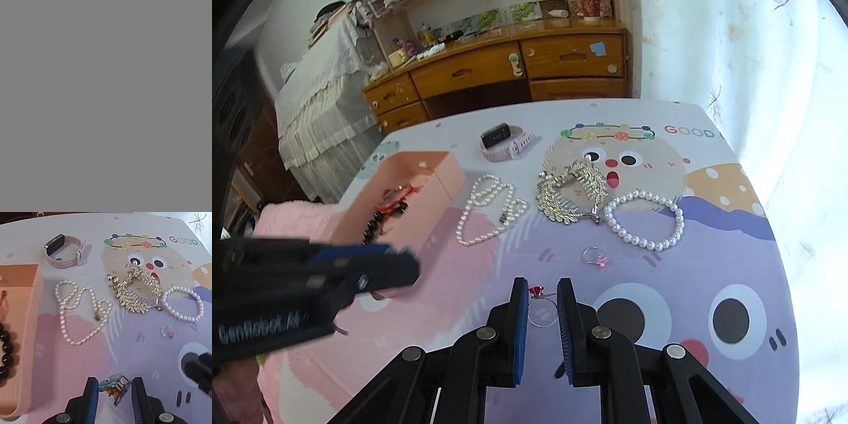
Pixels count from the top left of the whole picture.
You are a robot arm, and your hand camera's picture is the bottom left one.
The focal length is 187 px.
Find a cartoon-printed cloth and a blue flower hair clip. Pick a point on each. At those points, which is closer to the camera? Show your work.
Cartoon-printed cloth: pixel (211, 329), depth ~ 28.4 cm
Blue flower hair clip: pixel (116, 385), depth ~ 13.0 cm
Depths: 13.0 < 28.4
Answer: blue flower hair clip
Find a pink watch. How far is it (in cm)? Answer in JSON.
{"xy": [65, 251], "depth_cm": 28.5}
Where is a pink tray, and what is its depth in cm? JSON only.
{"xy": [36, 299], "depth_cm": 21.2}
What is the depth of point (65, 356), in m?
0.218
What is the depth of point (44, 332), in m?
0.224
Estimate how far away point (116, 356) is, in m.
0.232
